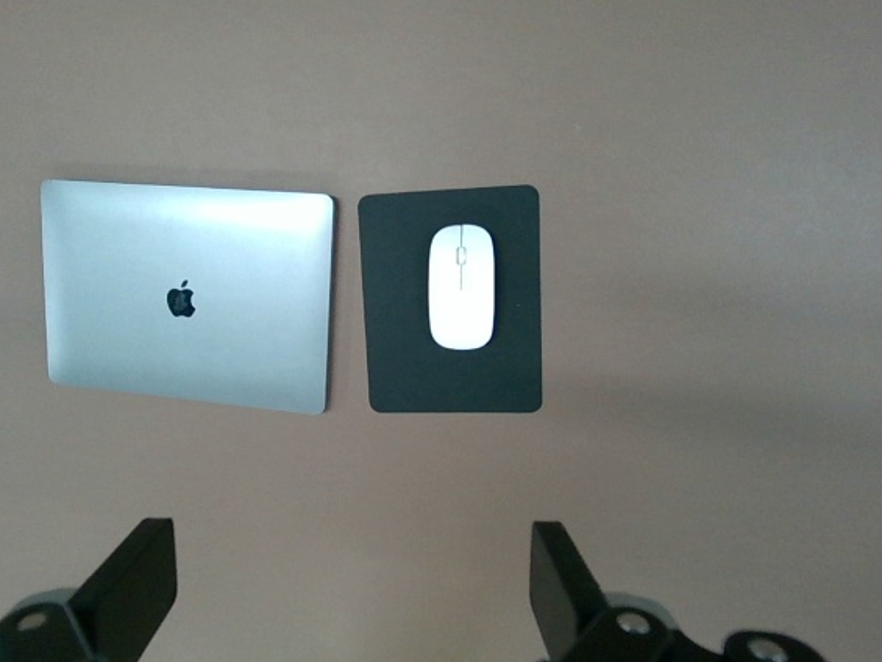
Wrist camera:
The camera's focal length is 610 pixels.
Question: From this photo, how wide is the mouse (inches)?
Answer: About 2.3 inches.

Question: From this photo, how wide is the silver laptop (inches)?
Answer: About 8.3 inches.

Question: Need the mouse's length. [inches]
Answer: About 4.4 inches.

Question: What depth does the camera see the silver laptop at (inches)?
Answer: About 23.5 inches.

